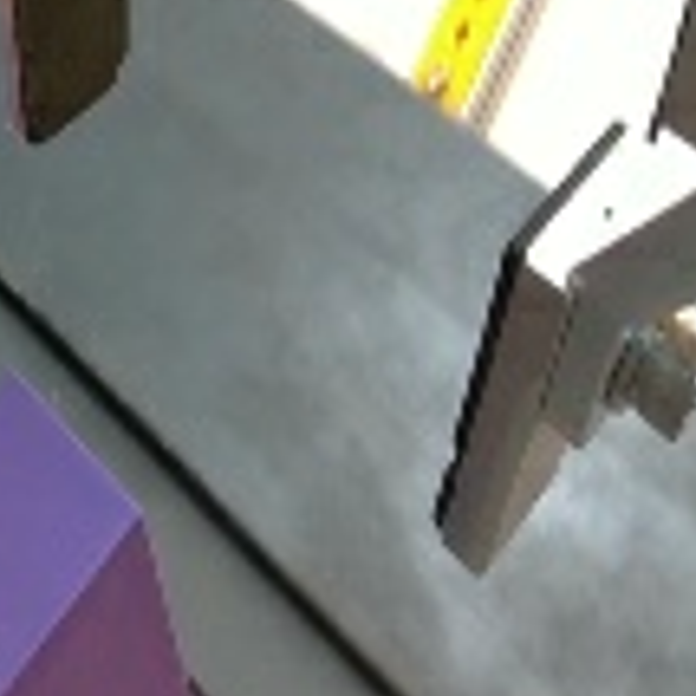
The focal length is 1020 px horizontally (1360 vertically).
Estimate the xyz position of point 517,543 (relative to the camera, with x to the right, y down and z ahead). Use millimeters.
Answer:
(65, 57, 406)

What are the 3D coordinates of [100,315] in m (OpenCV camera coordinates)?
(-0.110, -0.011, 0.445)

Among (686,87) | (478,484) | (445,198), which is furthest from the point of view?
(445,198)

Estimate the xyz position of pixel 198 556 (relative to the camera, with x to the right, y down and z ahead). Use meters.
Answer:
(-0.056, 0.059, 0.379)

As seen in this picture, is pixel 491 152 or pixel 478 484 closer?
pixel 478 484

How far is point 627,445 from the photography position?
0.432 m

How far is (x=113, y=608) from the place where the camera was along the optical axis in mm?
146

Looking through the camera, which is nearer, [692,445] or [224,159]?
[692,445]

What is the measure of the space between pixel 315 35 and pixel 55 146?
0.451 feet

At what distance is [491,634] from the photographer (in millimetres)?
388

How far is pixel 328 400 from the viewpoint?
43.1 cm

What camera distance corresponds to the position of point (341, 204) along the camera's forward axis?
1.576 feet

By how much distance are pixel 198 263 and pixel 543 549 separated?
0.175m

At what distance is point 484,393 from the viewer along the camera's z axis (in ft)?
0.415

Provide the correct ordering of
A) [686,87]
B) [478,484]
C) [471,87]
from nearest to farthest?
[686,87], [478,484], [471,87]

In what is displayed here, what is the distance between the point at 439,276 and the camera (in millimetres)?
465

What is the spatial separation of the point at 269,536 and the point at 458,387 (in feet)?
0.312

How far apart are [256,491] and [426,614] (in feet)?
0.250

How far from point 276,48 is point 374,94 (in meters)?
0.053

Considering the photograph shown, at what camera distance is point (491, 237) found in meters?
0.477

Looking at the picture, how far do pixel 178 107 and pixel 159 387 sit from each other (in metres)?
0.124

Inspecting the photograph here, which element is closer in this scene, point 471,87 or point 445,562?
point 445,562

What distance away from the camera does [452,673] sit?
0.380 meters
